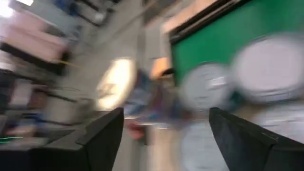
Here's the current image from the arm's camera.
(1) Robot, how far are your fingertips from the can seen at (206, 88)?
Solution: 15.1cm
